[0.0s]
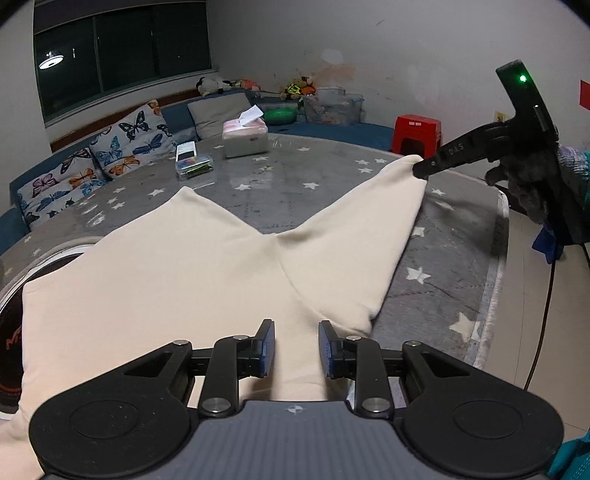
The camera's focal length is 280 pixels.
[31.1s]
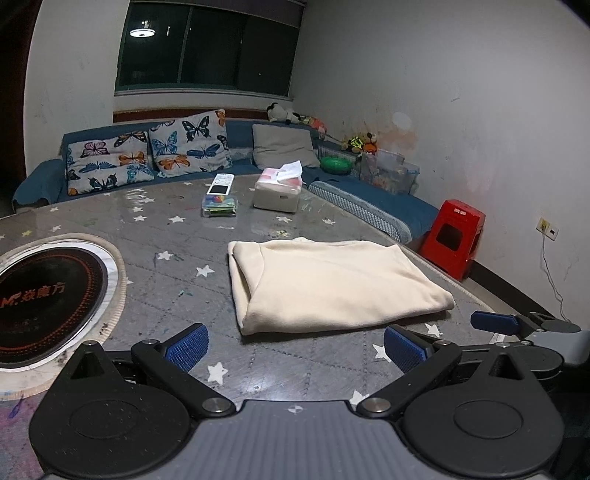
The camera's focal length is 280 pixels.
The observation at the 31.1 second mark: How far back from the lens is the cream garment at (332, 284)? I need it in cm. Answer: ~30 centimeters.
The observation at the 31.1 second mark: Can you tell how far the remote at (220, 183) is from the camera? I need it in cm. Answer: ~59 centimeters.
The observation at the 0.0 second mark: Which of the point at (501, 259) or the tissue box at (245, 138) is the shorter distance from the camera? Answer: The point at (501, 259).
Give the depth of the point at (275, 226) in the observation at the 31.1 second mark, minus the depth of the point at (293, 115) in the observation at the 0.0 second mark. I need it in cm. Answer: -160 centimeters.
